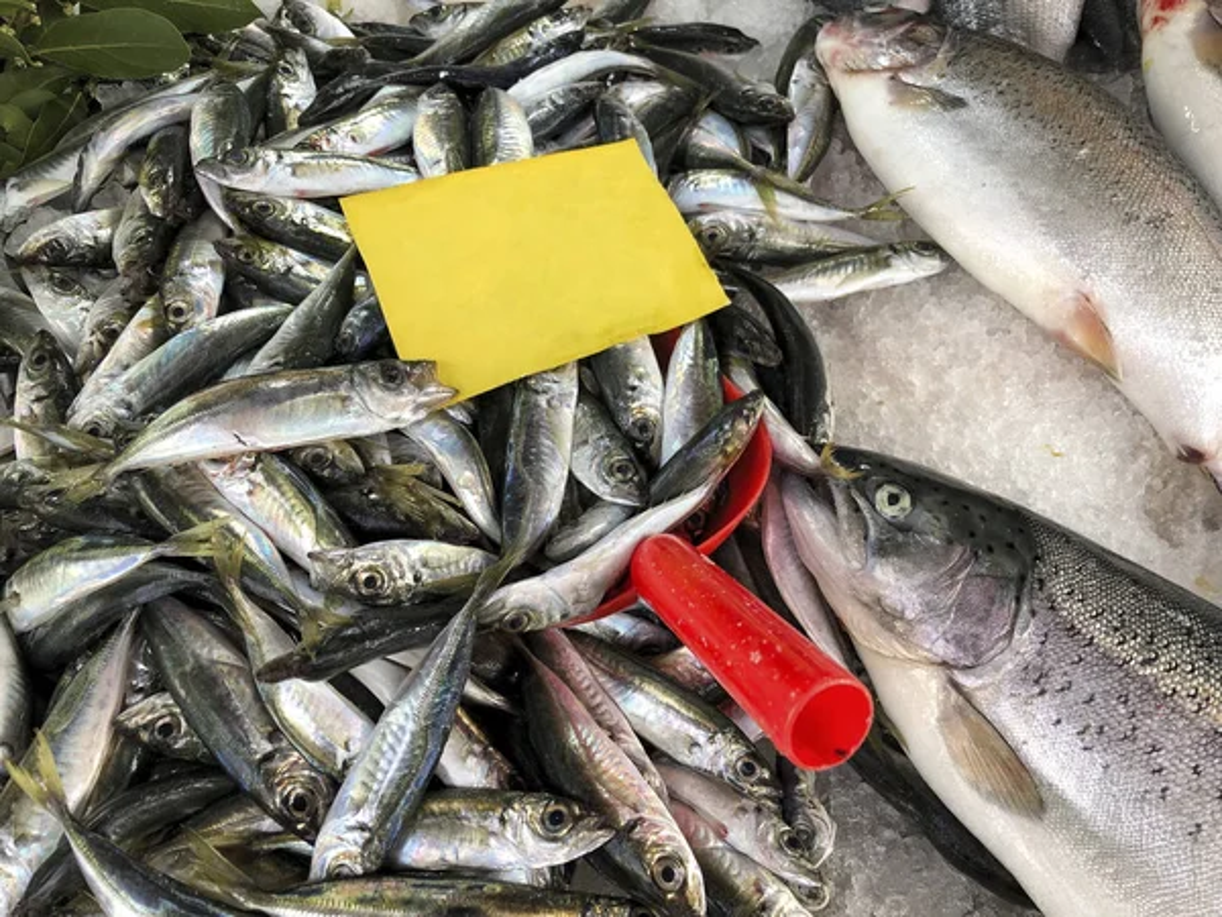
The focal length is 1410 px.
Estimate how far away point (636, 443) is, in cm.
57.3
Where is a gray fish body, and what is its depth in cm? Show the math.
Position in the image: (284, 410)
Edge pixels: (108, 467), (451, 390)
Size in the image = √((451 − 108)² + (467 − 390)²) = 352 px
Physical size ≈ 13.3 cm
Distance = focal length × physical size ÷ size in the image = 1410 × 13.3 ÷ 352 = 53.3 cm
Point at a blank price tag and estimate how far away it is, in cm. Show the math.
Position in the image: (530, 263)
Edge pixels: (371, 276), (697, 251)
Size in the image = √((697 − 371)² + (276 − 251)²) = 327 px
Physical size ≈ 13.8 cm
Distance = focal length × physical size ÷ size in the image = 1410 × 13.8 ÷ 327 = 59.5 cm
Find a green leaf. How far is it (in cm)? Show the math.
Position in the image: (115, 43)
Edge pixels: (39, 41), (190, 49)
Size in the image = √((190 − 39)² + (49 − 41)²) = 151 px
Physical size ≈ 7.2 cm
Distance = focal length × physical size ÷ size in the image = 1410 × 7.2 ÷ 151 = 67.2 cm
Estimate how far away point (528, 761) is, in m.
0.520
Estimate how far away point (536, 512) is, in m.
0.537
